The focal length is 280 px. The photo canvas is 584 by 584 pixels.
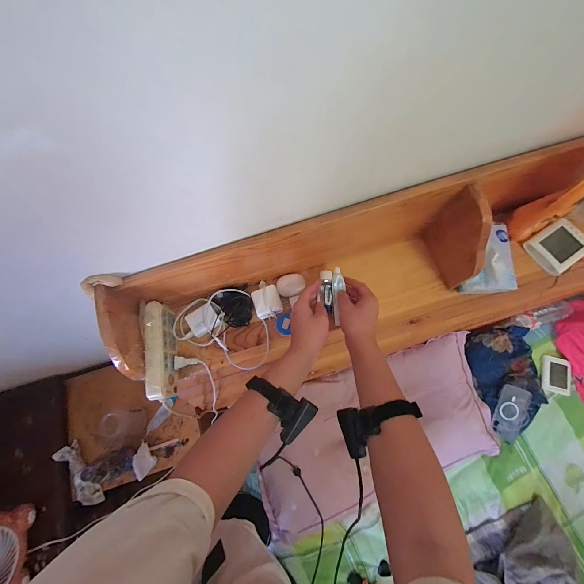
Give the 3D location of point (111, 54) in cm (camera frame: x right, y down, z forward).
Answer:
(-23.2, -30.4, 36.0)

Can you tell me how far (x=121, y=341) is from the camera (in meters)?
0.441

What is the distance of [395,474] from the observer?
33.3cm

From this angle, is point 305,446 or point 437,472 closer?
point 437,472

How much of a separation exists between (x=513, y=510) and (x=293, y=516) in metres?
0.657

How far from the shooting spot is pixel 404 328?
67.3cm

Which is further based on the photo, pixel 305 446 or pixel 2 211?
pixel 305 446

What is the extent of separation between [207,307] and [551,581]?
1080 millimetres

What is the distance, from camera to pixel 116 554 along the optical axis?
252 millimetres

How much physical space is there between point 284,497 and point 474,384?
673 mm

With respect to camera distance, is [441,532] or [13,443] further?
[13,443]

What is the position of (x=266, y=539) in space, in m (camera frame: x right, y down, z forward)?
(-0.069, 0.661, 0.744)

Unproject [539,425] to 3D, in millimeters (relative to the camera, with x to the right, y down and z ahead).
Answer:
(780, 424, 880)

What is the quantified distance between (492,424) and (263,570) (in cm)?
75.6

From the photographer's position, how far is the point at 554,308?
0.929 metres

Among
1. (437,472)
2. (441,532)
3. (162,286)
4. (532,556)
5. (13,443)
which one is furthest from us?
(13,443)

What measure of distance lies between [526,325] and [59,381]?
5.016 feet

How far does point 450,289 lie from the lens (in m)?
0.591

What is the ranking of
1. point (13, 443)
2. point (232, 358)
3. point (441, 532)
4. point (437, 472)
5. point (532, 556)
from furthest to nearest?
point (13, 443)
point (532, 556)
point (232, 358)
point (437, 472)
point (441, 532)

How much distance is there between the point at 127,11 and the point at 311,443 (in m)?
0.944

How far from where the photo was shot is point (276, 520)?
2.554 ft

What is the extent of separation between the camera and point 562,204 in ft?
1.543

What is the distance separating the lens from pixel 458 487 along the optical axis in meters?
0.827
